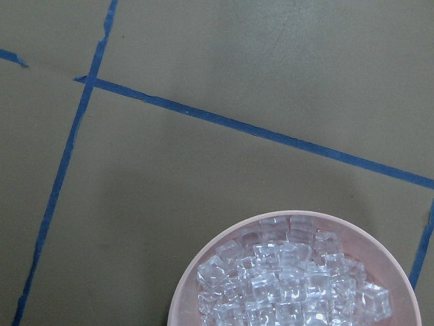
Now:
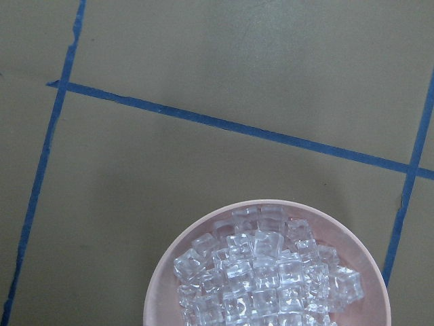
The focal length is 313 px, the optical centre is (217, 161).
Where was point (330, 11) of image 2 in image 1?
[366, 20]
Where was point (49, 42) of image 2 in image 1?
[78, 37]
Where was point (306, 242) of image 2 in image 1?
[334, 255]
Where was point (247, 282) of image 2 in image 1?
[271, 293]
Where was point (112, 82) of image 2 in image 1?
[140, 81]
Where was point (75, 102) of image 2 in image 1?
[102, 98]
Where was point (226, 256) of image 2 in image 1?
[252, 265]
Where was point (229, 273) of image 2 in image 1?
[254, 283]
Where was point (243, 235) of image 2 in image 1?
[270, 245]
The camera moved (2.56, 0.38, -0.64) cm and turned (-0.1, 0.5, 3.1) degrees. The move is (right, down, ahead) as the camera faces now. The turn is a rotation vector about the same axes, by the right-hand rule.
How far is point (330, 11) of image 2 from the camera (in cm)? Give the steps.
Same point in image 1: (366, 20)
Lens distortion: small
Without the rotation = (366, 20) rotated by (0.1, -0.5, -3.1) degrees = (355, 12)
Disparity in x = 355 − 330 = 25 px
Pixels from centre = 355 − 217 = 138 px
Depth = (focal length × move right − pixels from centre × move ahead) / disparity = (313 × 2.56 − 138 × (-0.64)) / 25 = (801.28 − (-88.32)) / 25 = 889.6 / 25 = 35.6 cm
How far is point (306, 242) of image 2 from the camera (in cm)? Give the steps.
Same point in image 1: (334, 255)
Lens distortion: small
Without the rotation = (334, 255) rotated by (0.1, -0.5, -3.1) degrees = (336, 248)
Disparity in x = 336 − 306 = 30 px
Pixels from centre = 336 − 217 = 119 px
Depth = (focal length × move right − pixels from centre × move ahead) / disparity = (313 × 2.56 − 119 × (-0.64)) / 30 = (801.28 − (-76.16)) / 30 = 877.44 / 30 = 29.2 cm
